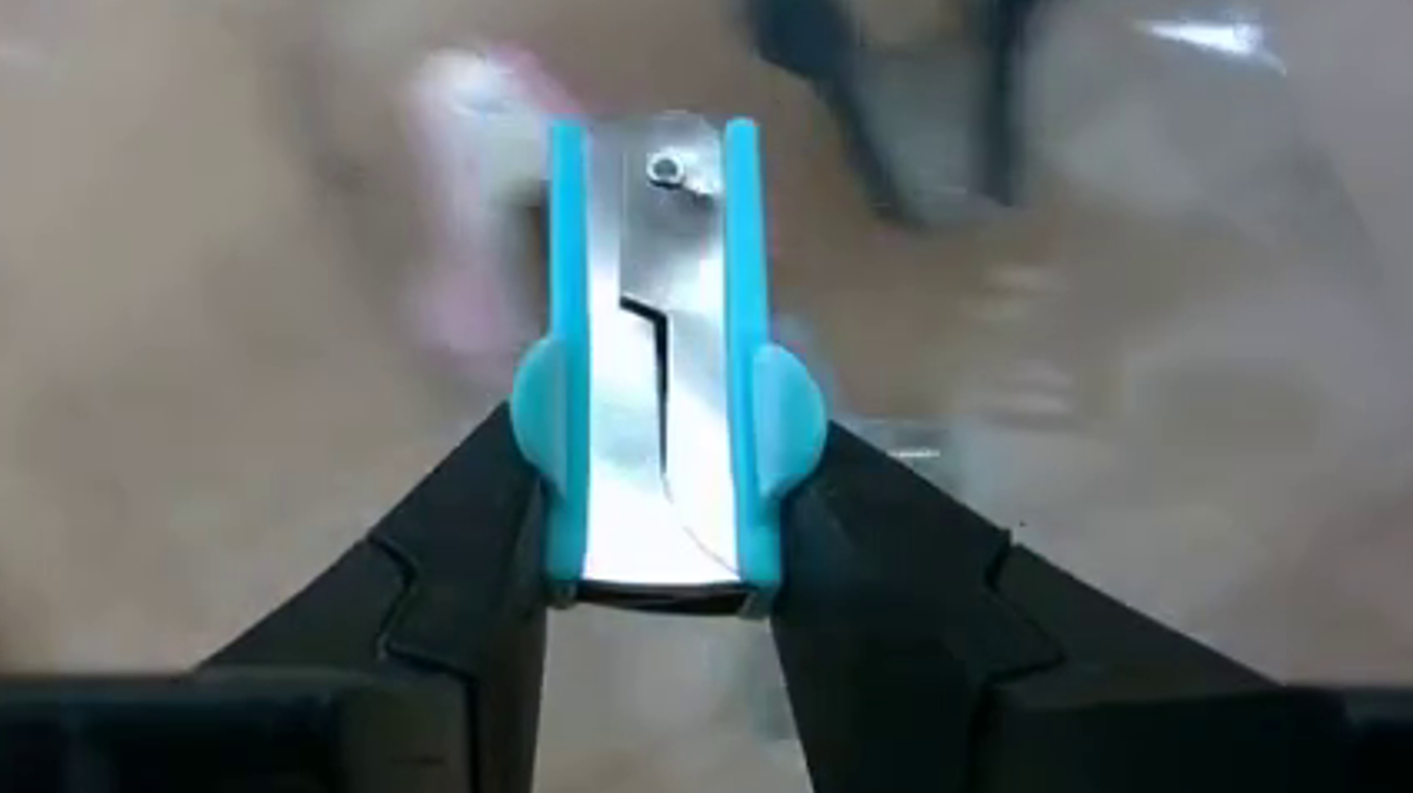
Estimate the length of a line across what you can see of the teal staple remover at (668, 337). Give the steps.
True size: about 4.4 cm
Edge pixels: (668, 114), (668, 608)
Apparent size = 608 - 114 = 494 px
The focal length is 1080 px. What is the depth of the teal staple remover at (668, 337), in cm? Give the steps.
Distance from the camera = focal length * true size / apparent size = 1080 * 4.4 / 494 = 9.6 cm
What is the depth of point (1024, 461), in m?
0.19
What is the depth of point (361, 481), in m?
0.22
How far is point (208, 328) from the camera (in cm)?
22.4
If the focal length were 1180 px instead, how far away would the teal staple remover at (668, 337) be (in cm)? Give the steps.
Distance from the camera = focal length * true size / apparent size = 1180 * 4.4 / 494 = 10.5 cm
